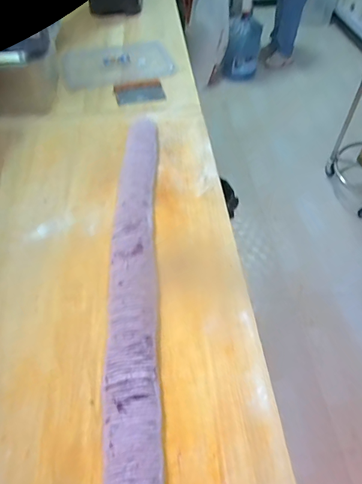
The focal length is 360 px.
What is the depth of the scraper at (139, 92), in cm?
113.8
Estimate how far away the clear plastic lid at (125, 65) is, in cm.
125.2
